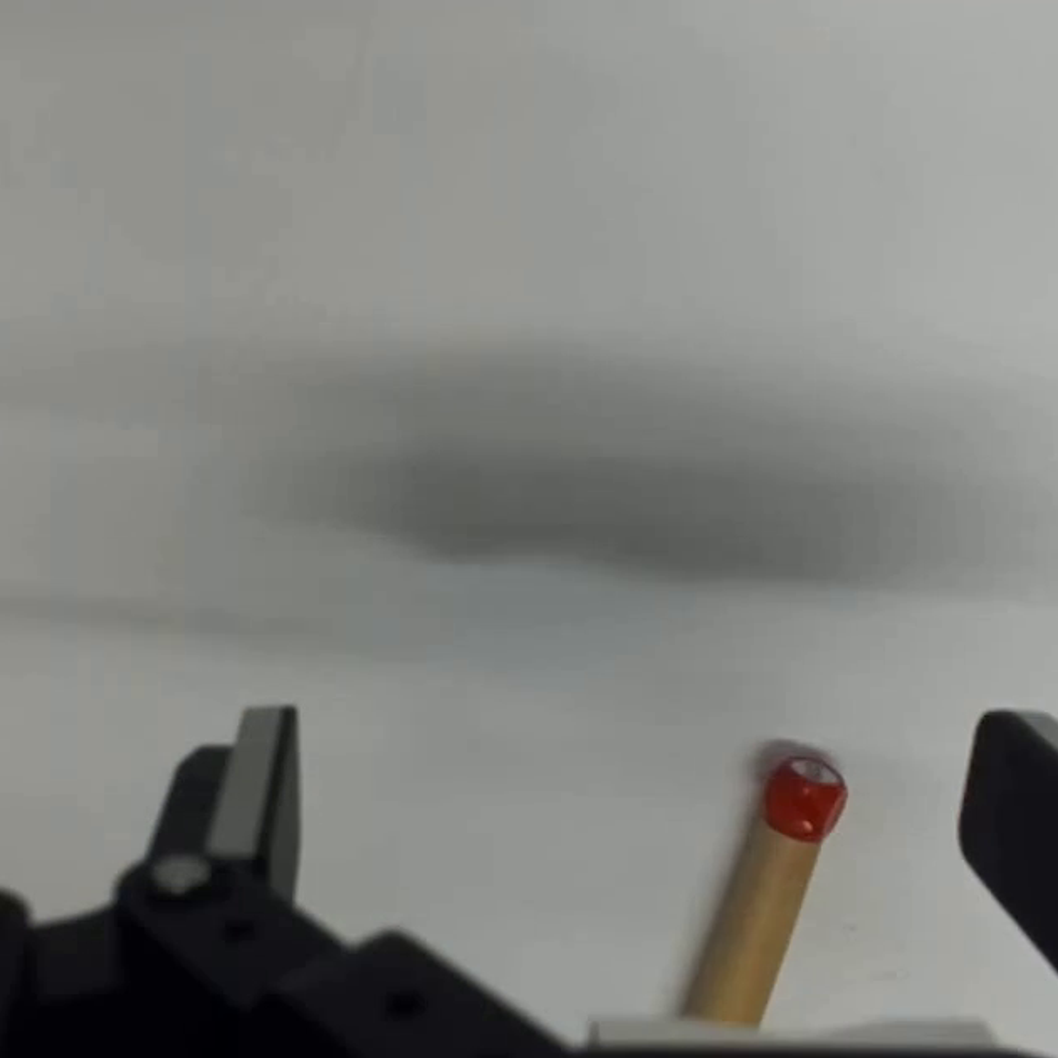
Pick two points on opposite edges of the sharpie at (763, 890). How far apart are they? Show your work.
Actual span: about 1.5 cm
Endpoints: (726, 876), (803, 905)
Span in the image = sqrt((803 - 726)^2 + (905 - 876)^2) = 82 px
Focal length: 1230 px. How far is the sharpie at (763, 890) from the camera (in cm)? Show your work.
Distance from the camera = focal length * actual span / span in the image = 1230 * 1.5 / 82 = 22.5 cm
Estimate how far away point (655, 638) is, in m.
0.229
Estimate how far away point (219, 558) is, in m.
0.242
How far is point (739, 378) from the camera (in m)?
0.211
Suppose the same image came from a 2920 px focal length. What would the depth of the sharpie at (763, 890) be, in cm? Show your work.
Distance from the camera = focal length * actual span / span in the image = 2920 * 1.5 / 82 = 53.4 cm
